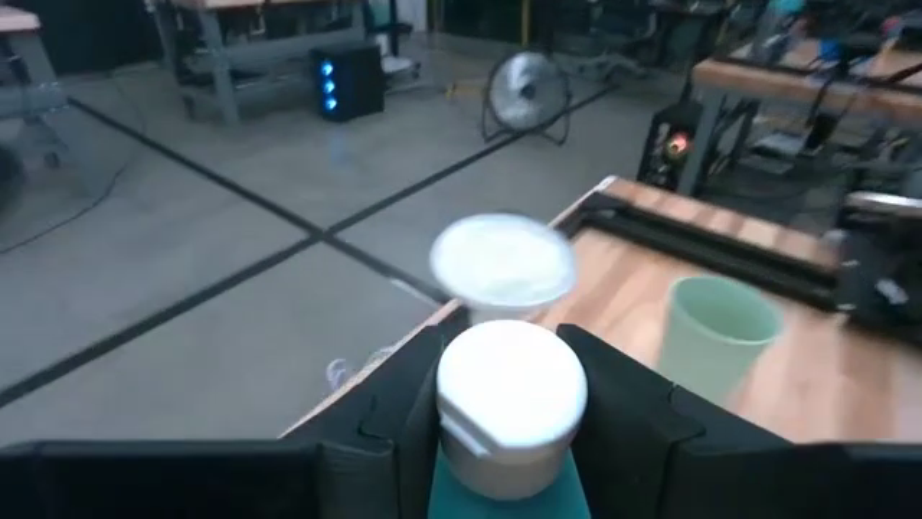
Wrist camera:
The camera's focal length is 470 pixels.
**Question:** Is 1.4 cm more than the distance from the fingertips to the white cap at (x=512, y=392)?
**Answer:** Nope

